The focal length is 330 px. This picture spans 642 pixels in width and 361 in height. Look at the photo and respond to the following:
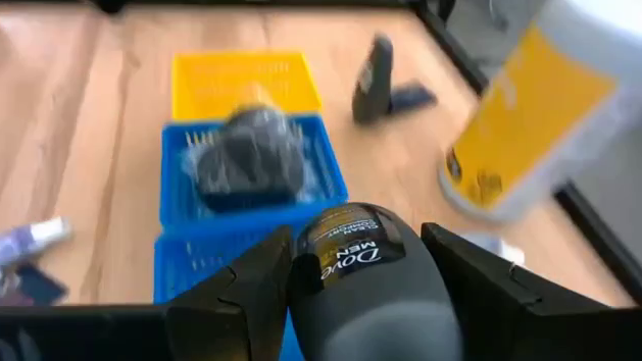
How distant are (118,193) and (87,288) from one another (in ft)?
0.308

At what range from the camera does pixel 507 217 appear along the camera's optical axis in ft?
1.141

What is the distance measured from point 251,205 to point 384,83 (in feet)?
0.669

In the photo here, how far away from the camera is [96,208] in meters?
0.309

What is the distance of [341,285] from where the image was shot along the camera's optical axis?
75mm

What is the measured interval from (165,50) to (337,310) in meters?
0.505

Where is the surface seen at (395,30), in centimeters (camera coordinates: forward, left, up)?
(59.8, -13.5, 27.4)

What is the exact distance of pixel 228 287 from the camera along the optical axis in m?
0.064

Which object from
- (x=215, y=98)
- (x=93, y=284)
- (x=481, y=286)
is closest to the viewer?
(x=481, y=286)

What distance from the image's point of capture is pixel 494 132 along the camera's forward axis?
0.976 feet

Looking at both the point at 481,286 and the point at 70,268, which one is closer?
the point at 481,286

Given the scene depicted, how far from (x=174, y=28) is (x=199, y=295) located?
1.809 ft

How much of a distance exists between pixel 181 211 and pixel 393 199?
0.709ft

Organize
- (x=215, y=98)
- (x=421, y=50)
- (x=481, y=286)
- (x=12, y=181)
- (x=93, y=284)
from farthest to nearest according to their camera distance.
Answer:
(x=421, y=50) > (x=215, y=98) > (x=12, y=181) > (x=93, y=284) > (x=481, y=286)

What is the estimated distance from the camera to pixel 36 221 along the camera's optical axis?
292 millimetres

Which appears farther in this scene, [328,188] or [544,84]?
[328,188]

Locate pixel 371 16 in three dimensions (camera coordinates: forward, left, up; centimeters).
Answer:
(61.5, -9.3, 30.6)

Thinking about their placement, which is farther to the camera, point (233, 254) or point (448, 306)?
point (233, 254)

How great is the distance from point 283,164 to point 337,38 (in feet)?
1.139

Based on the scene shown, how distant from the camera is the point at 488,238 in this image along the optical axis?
32.2 centimetres

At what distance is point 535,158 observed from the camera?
11.01 inches

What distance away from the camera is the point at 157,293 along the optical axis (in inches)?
8.55

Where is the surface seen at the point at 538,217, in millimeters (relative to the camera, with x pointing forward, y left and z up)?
(376, -251, -43)
